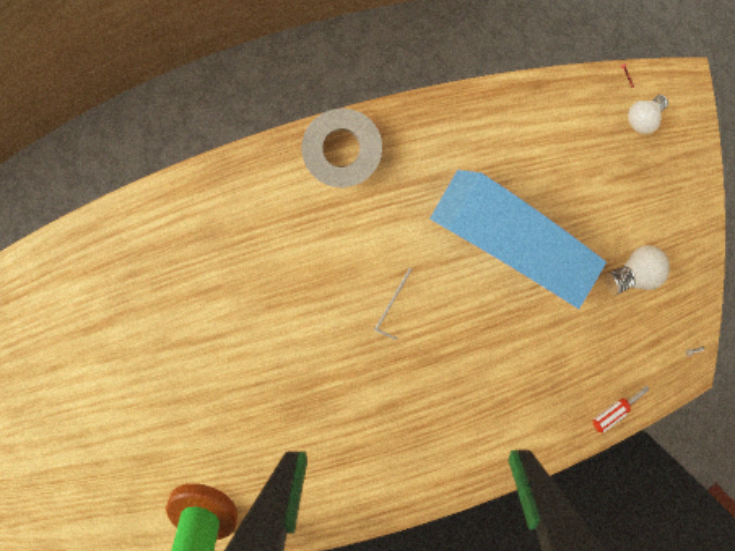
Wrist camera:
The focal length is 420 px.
Query: Which is nearer in depth, the bulb at x=639, y=272 or the screwdriver at x=617, y=412?
Result: The bulb
Query: distance from camera to the block at x=517, y=236? Give it in mm.
Result: About 325 mm
Query: Estimate depth: the hex key at x=391, y=306. Give it in mm.
Result: About 391 mm
